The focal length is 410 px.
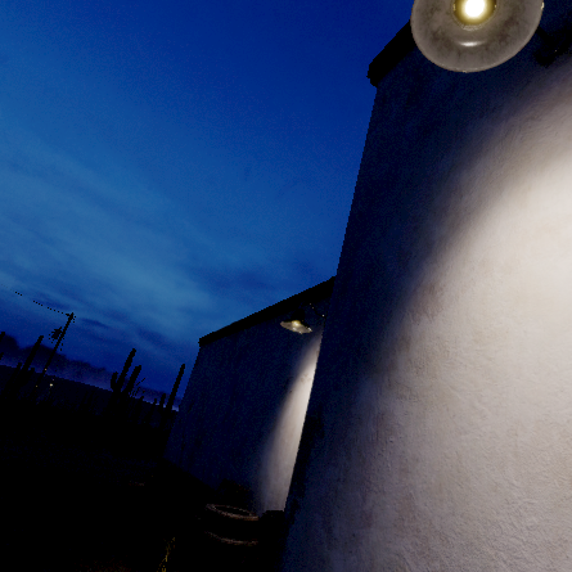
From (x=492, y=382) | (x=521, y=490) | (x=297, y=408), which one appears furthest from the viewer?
(x=297, y=408)

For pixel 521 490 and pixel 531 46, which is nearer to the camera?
pixel 521 490

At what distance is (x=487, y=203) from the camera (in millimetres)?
1715

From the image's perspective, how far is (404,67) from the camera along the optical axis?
122 inches

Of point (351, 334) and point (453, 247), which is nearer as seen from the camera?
point (453, 247)

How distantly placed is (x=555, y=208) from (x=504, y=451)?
0.87 meters

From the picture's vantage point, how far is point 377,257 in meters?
2.42

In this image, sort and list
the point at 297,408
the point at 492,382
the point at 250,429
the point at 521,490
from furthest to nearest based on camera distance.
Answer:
1. the point at 250,429
2. the point at 297,408
3. the point at 492,382
4. the point at 521,490

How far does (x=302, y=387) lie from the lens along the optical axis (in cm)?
622

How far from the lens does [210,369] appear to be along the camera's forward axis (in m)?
11.3

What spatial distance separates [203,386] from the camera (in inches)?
444

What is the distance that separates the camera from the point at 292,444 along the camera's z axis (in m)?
5.89

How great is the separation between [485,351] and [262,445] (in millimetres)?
5815

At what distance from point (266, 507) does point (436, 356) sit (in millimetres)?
5080

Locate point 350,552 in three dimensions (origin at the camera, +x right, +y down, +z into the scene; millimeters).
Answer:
(280, 1099, 1772)

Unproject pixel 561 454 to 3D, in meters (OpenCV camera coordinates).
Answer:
(0.78, 0.48, 1.11)

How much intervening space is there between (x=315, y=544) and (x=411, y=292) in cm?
126

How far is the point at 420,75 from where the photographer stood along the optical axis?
9.10ft

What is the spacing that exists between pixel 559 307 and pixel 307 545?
1609 millimetres

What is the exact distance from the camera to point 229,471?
7.58 meters

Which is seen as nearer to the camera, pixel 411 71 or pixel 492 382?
pixel 492 382

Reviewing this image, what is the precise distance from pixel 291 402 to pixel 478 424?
204 inches

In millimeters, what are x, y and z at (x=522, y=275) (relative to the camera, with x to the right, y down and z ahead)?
(876, -38, 1425)
